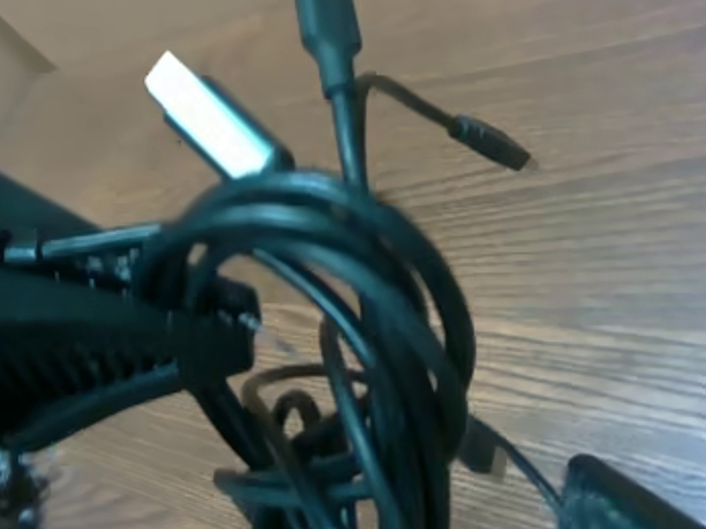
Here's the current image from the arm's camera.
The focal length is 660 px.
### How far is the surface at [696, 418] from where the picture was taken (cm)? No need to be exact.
33 centimetres.

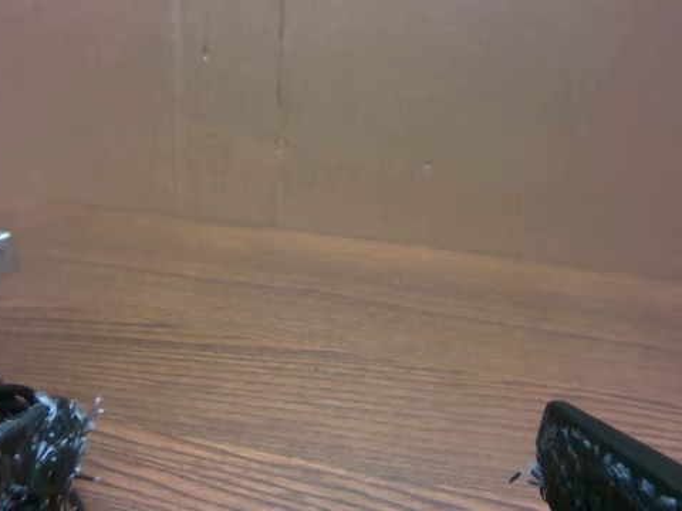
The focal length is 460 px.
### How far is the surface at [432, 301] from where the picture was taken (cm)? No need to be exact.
50 centimetres.

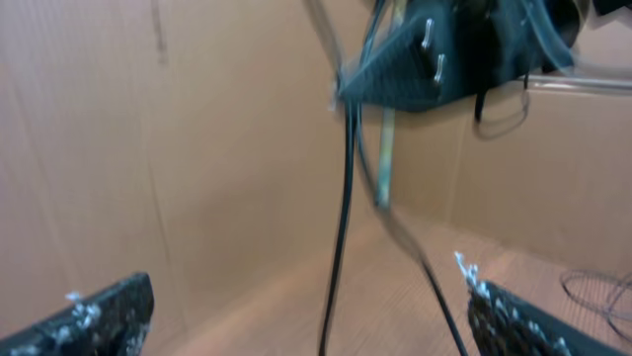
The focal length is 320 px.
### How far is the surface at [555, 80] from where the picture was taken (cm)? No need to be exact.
71 centimetres.

